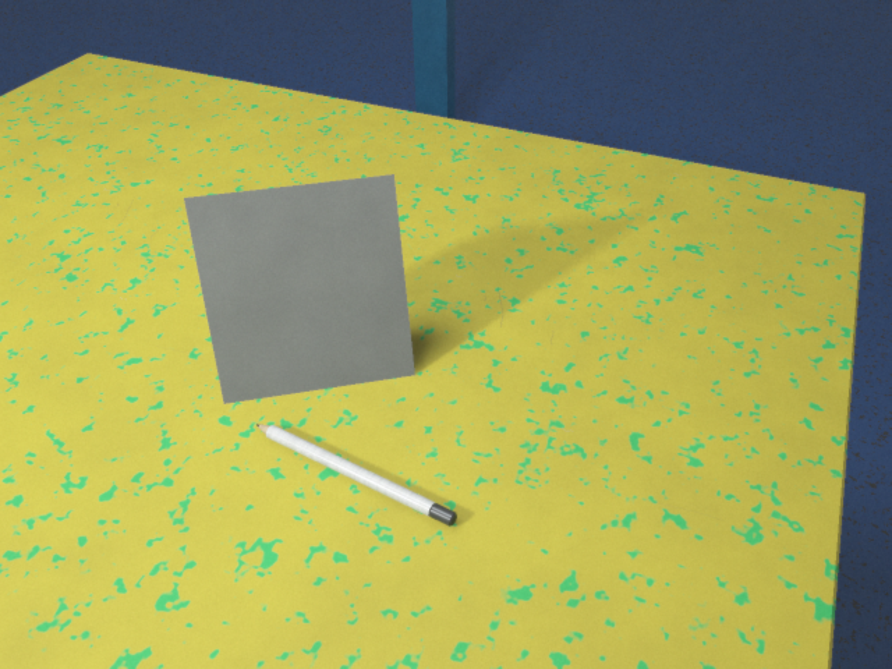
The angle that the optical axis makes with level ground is 40°.
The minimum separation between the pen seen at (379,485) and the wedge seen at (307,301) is 3 cm.
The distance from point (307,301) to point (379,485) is 13 cm.
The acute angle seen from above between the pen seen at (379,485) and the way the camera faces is 58°.
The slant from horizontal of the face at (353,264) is 70°.
